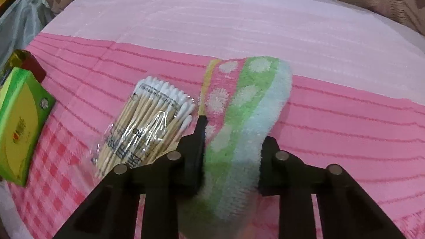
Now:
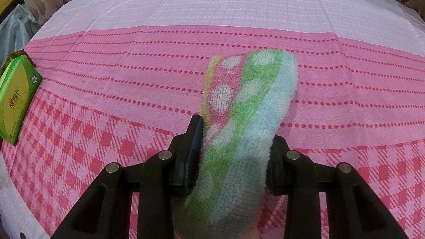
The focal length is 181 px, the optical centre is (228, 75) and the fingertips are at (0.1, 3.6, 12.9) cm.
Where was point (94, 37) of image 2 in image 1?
[130, 57]
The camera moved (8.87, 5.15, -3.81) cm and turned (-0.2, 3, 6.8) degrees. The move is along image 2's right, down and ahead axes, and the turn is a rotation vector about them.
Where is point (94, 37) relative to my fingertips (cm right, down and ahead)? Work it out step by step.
Match in image 1: (130, 57)
Lens distortion: too large to triangulate
Depth ≈ 22.3 cm
Right of the camera ≈ -21.4 cm
Down from the camera ≈ -6.0 cm
From the fingertips = (right, down, depth) - fingertips = (-21.4, -6.0, 22.3) - (0.1, 3.6, 12.9) = (-21.5, -9.6, 9.4) cm
Would closing now pinch that exact spot? no
